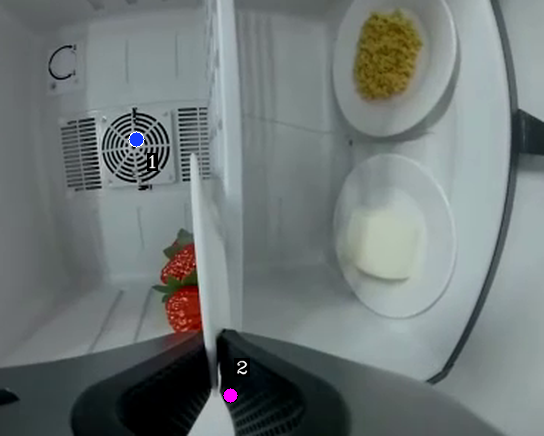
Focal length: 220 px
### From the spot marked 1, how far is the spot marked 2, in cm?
25.5

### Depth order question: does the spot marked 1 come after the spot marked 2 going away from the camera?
yes

